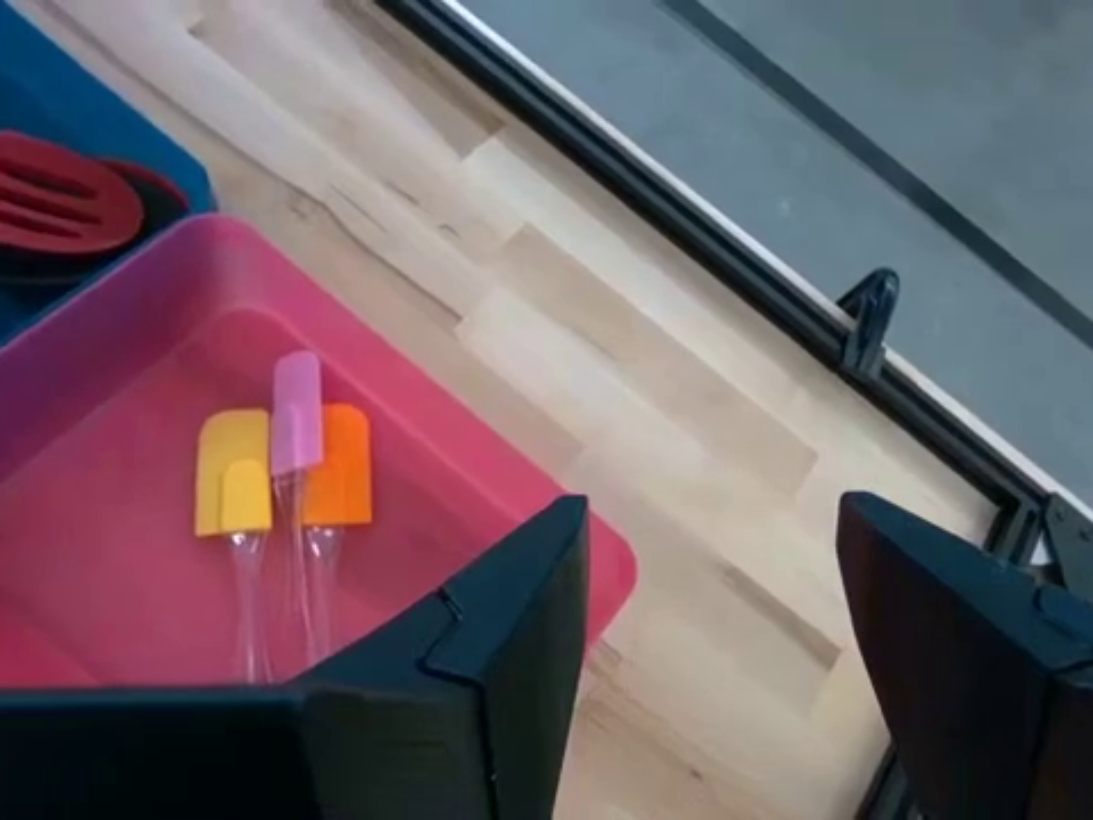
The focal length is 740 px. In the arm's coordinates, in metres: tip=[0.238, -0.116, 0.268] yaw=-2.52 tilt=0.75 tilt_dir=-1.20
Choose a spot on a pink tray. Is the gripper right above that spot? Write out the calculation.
Pink tray: at (83, 588)
Going straight down, the gripper lands at: (550, 638)
Gap right in the picture ≈ -0.207 m
Gap up in the picture ≈ 0.015 m
Picture right, in the arm's axes = (cos(yaw), sin(yaw)) = (cos(-2.52), sin(-2.52)) = (-0.813, -0.582)
Picture up, in the arm's axes = (-sin(yaw), cos(yaw)) = (0.582, -0.813)
Move = gap right × picture right + gap up × picture up = -0.207 × (-0.813, -0.582) + 0.015 × (0.582, -0.813) = (0.177, 0.108) m
Goal = tip + move = (0.238, -0.116) + (0.177, 0.108) = (0.415, -0.008) m
Length of the move = √(0.177² + 0.108²) = 0.207 m
Lined up (within 0.02 m)? 0.207 ≥ 0.02, so no
